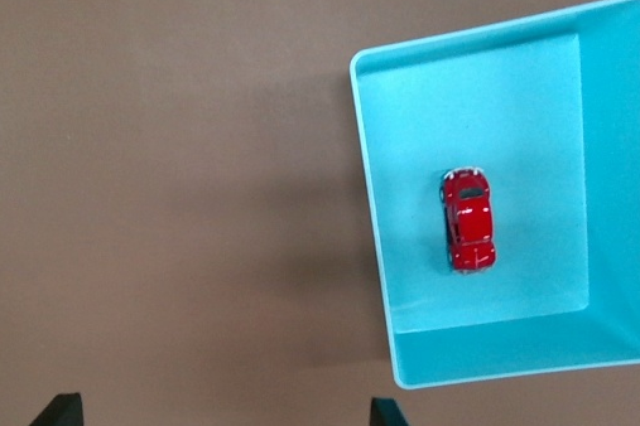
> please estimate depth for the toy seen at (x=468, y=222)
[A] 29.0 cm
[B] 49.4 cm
[B]
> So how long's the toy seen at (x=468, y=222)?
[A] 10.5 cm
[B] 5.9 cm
[A]
